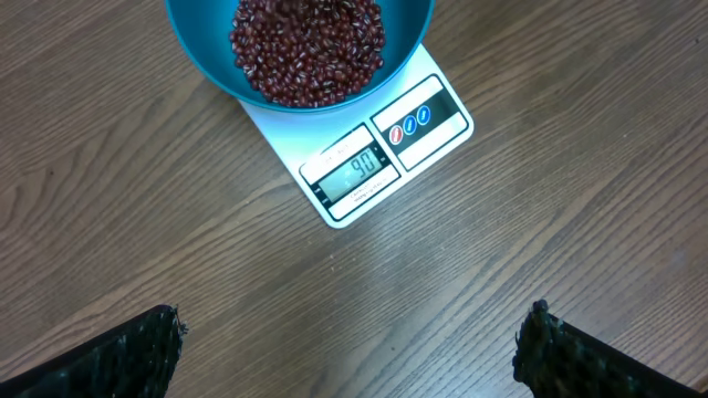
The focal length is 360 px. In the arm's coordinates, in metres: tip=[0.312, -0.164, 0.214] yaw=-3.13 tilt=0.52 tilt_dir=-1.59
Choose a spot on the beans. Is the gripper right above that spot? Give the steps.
Beans: pixel (310, 50)
Where the gripper would land: (349, 254)
Offset right in the picture ≈ -0.031 m
Offset up in the picture ≈ 0.155 m
Picture right, in the arm's axes = (cos(yaw), sin(yaw)) = (cos(-3.13), sin(-3.13)) = (-1.000, -0.012)
Picture up, in the arm's axes = (-sin(yaw), cos(yaw)) = (0.012, -1.000)
Move = offset right · picture right + offset up · picture up = -0.031 · (-1.000, -0.012) + 0.155 · (0.012, -1.000) = (0.033, -0.155) m
New position = tip + move = (0.312, -0.164) + (0.033, -0.155) = (0.345, -0.319) m
Length of the move = √(0.033² + (-0.155)²) = 0.158 m
Lined up (within 0.02 m)? 0.158 ≥ 0.02, so no
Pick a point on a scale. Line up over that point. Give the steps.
Scale: pixel (387, 155)
Where the gripper would land: (349, 254)
Offset right in the picture ≈ 0.031 m
Offset up in the picture ≈ 0.085 m
Picture right, in the arm's axes = (cos(yaw), sin(yaw)) = (cos(-3.13), sin(-3.13)) = (-1.000, -0.012)
Picture up, in the arm's axes = (-sin(yaw), cos(yaw)) = (0.012, -1.000)
Move = offset right · picture right + offset up · picture up = 0.031 · (-1.000, -0.012) + 0.085 · (0.012, -1.000) = (-0.030, -0.085) m
New position = tip + move = (0.312, -0.164) + (-0.030, -0.085) = (0.282, -0.249) m
Length of the move = √((-0.030)² + (-0.085)²) = 0.090 m
Already lined up (within 0.02 m)? 0.090 ≥ 0.02, so no
